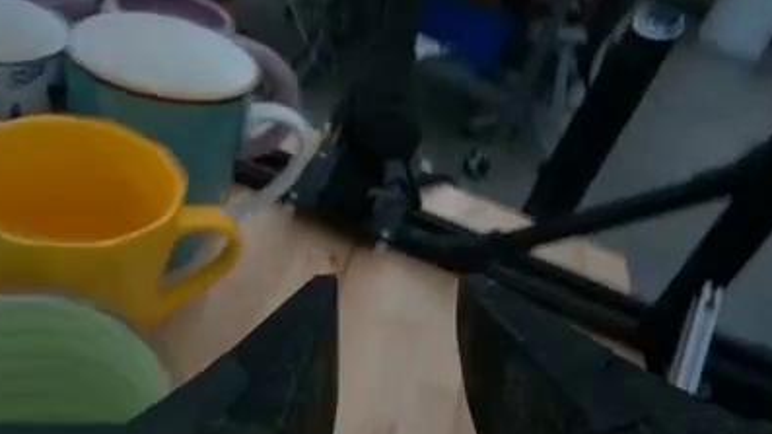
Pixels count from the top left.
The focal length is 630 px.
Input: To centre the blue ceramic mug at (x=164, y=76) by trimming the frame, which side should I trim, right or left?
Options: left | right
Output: right
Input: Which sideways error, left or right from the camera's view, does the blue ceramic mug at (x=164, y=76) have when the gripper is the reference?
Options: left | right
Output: left
